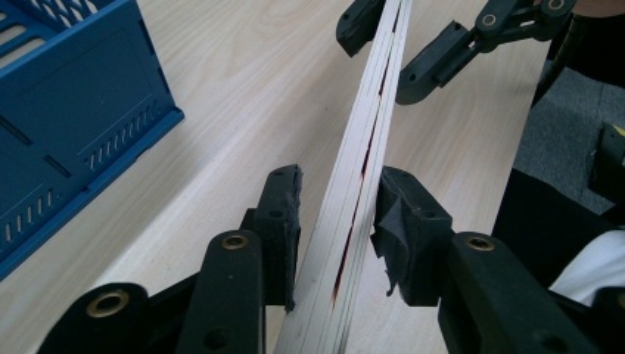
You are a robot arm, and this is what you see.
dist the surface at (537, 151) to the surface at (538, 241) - 97.1 cm
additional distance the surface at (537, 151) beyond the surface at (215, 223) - 85.7 cm
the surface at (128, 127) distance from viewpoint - 21.2 cm
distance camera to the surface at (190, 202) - 21.6 cm
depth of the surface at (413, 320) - 20.0 cm
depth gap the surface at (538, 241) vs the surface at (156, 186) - 6.7 cm
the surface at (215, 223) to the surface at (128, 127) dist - 8.6 cm
